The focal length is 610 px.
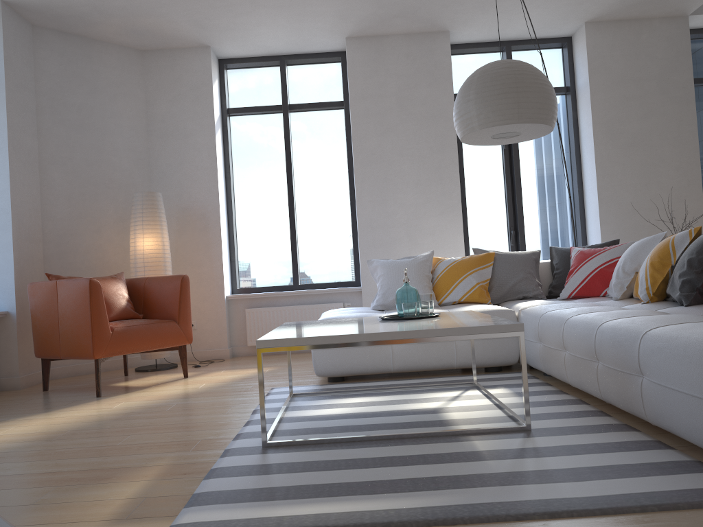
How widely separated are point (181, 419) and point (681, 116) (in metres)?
5.32

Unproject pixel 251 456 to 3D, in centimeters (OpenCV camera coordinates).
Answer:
(-38, 74, 233)

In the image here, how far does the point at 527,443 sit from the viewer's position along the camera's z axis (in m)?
2.28

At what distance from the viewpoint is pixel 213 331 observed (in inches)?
227

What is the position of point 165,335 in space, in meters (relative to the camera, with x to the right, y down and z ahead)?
(-1.36, 0.53, 4.47)

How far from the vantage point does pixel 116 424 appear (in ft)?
10.3

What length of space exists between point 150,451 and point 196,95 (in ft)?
13.5

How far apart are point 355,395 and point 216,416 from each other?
779 millimetres

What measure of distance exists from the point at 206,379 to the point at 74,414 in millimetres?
1151

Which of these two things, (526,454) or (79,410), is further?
(79,410)

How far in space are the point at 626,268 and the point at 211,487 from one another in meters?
2.87

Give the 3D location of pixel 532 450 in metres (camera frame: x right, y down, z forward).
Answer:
(0.65, 0.67, 2.19)

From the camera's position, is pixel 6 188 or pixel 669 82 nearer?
pixel 6 188

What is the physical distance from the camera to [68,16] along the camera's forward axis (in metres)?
5.05

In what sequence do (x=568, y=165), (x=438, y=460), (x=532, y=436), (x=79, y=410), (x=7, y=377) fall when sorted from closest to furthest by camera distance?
(x=438, y=460), (x=532, y=436), (x=79, y=410), (x=7, y=377), (x=568, y=165)

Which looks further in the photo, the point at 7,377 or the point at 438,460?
the point at 7,377

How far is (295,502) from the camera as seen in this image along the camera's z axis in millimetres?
1810

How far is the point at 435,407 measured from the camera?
9.81 feet

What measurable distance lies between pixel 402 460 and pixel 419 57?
457cm

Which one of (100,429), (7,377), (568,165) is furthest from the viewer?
(568,165)

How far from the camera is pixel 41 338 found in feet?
14.1

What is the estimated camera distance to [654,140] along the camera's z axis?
581 centimetres

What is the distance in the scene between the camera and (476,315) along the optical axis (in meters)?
3.11
